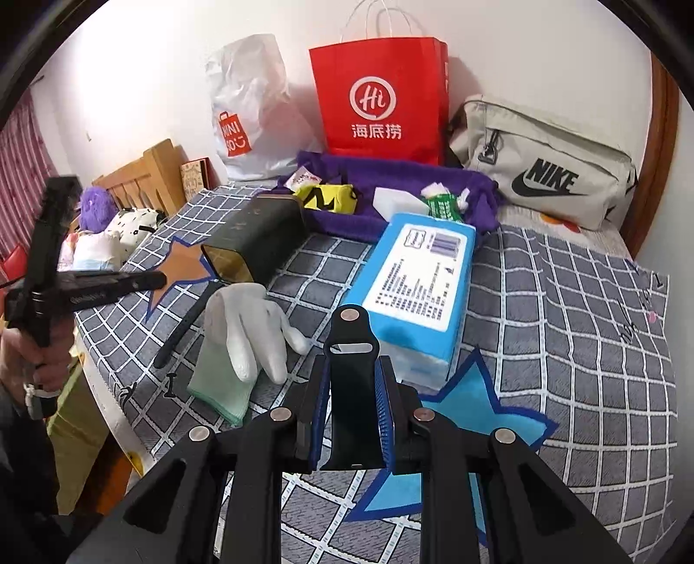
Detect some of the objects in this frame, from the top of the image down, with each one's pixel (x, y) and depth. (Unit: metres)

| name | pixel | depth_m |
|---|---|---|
| red paper bag | [383, 97] | 0.364 |
| white plastic bag | [259, 133] | 0.419 |
| yellow snack package | [336, 198] | 0.361 |
| green snack package | [442, 206] | 0.340 |
| purple cloth | [366, 225] | 0.315 |
| black box | [258, 238] | 0.277 |
| blue tissue pack | [413, 286] | 0.204 |
| white rubber glove | [257, 328] | 0.201 |
| black handle | [164, 355] | 0.246 |

